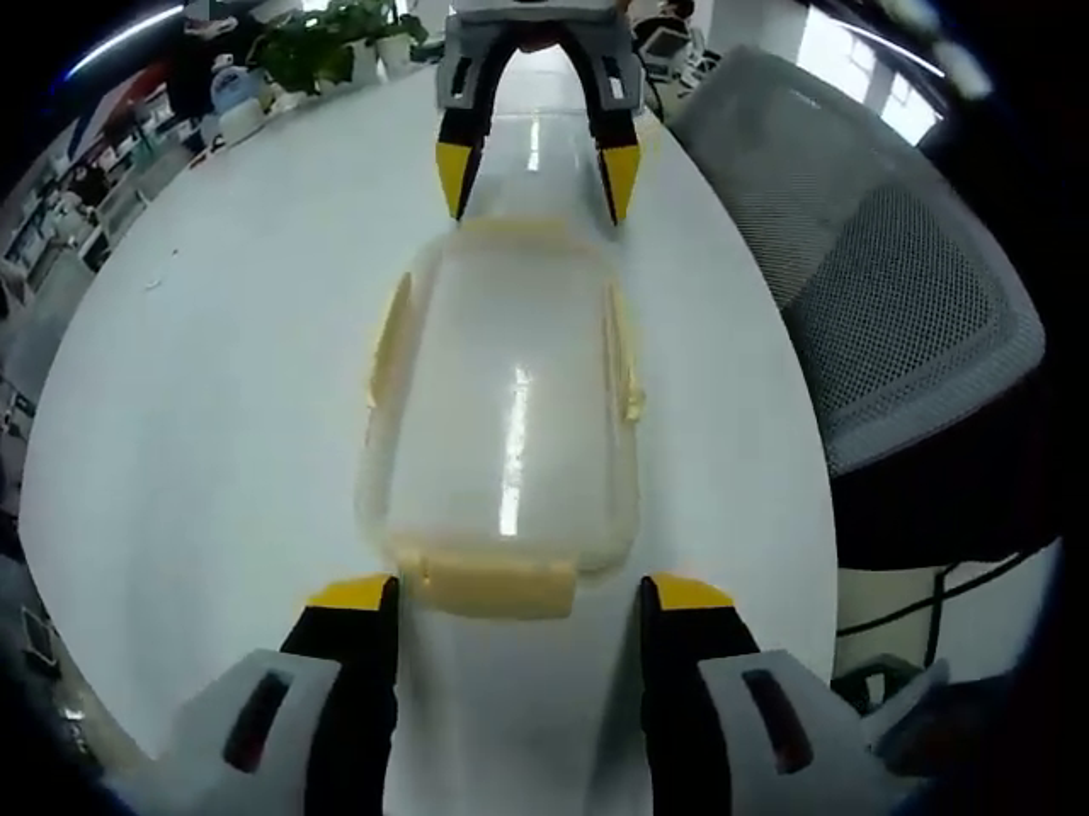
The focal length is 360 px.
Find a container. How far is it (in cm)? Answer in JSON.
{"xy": [497, 493], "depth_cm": 14.1}
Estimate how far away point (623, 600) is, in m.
0.12
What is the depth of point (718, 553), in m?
0.13
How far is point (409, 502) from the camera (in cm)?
13.8
